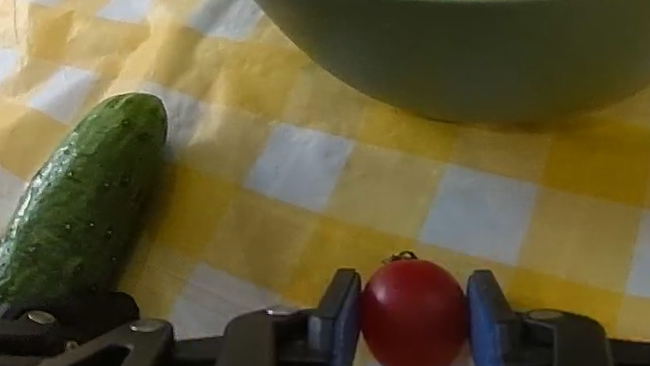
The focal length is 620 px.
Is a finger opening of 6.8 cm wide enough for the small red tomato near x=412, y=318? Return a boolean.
True

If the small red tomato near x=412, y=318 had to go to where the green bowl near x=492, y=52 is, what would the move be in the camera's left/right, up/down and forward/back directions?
Right: 1.8 cm, up: 5.9 cm, forward: 0.6 cm

